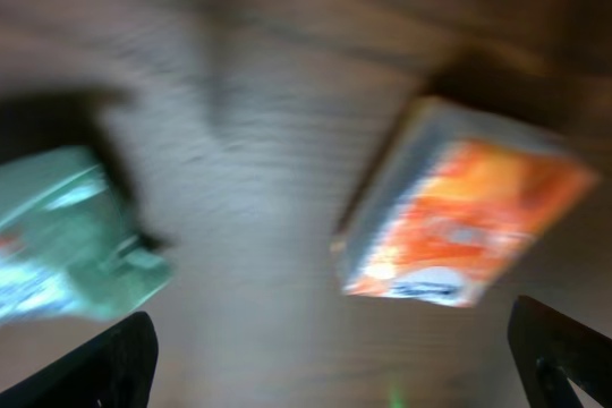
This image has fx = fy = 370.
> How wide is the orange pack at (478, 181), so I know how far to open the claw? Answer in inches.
2.2 in
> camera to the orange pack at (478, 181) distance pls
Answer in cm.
10.3 cm
